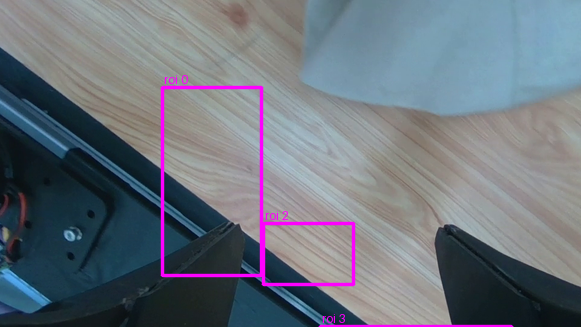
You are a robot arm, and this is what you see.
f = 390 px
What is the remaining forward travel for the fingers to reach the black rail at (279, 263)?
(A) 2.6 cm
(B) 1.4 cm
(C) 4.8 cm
C
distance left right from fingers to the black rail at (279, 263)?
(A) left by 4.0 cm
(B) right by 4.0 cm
A
